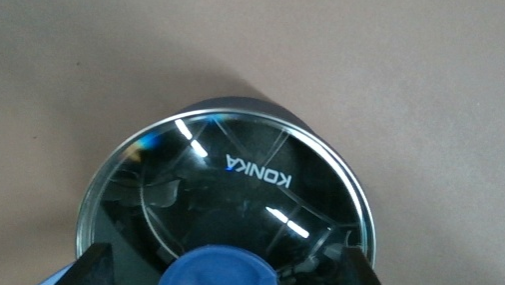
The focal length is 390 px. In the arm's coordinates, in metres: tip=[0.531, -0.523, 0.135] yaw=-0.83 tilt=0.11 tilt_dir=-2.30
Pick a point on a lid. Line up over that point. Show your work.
Lid: at (232, 173)
Where the gripper would land: (227, 263)
Error right in the picture ≈ -0.001 m
Error up in the picture ≈ 0.013 m
Picture right, in the arm's axes = (cos(yaw), sin(yaw)) = (cos(-0.83), sin(-0.83)) = (0.675, -0.738)
Picture up, in the arm's axes = (-sin(yaw), cos(yaw)) = (0.738, 0.675)
Move = error right × picture right + error up × picture up = -0.001 × (0.675, -0.738) + 0.013 × (0.738, 0.675) = (0.009, 0.010) m
New position = tip + move = (0.531, -0.523) + (0.009, 0.010) = (0.540, -0.513) m
Length of the move = √(0.009² + 0.010²) = 0.013 m
Lined up before moving (within 0.02 m)? 0.013 < 0.02, so yes
